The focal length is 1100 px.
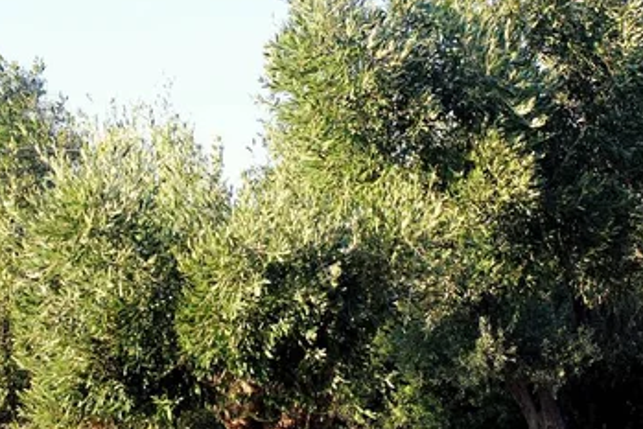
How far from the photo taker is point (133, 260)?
1080 cm

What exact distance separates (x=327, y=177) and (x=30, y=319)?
19.8 ft

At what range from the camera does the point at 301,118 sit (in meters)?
16.3

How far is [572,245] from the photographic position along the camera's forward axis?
1869 cm

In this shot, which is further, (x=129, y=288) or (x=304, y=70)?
(x=304, y=70)

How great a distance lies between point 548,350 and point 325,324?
11509 millimetres

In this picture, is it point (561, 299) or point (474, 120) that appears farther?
point (561, 299)

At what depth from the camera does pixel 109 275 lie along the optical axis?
1062 cm

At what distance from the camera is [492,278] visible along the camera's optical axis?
18.6m

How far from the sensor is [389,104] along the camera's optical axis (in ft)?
52.8

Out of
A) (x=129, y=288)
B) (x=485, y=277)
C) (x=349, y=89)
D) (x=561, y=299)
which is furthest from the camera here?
(x=561, y=299)

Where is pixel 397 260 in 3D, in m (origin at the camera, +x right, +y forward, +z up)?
(0.81, 11.72, -0.49)

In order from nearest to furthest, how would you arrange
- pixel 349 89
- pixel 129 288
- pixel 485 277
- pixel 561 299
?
1. pixel 129 288
2. pixel 349 89
3. pixel 485 277
4. pixel 561 299

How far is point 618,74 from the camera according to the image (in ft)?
59.4

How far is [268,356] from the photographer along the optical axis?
10.4m

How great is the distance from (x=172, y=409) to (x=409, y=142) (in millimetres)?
6942

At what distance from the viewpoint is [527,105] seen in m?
16.4

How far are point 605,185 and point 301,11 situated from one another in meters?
6.16

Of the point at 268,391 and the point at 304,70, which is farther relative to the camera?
the point at 304,70

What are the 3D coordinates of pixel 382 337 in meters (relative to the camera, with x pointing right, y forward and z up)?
(0.75, 13.44, -1.52)

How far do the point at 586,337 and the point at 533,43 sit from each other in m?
6.18

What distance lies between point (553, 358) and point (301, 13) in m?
9.38

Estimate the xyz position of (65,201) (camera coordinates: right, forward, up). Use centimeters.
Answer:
(-254, 1091, 13)
